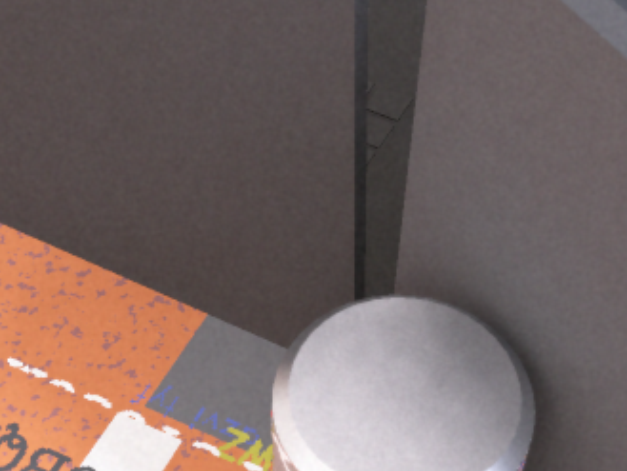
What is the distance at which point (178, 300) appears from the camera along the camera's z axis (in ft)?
1.535

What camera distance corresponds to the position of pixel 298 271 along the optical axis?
406 millimetres

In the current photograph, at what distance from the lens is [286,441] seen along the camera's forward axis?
29.3 centimetres

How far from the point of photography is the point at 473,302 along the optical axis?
33.4cm

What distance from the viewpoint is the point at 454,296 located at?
0.343 metres

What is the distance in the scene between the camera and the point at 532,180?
28.2 centimetres
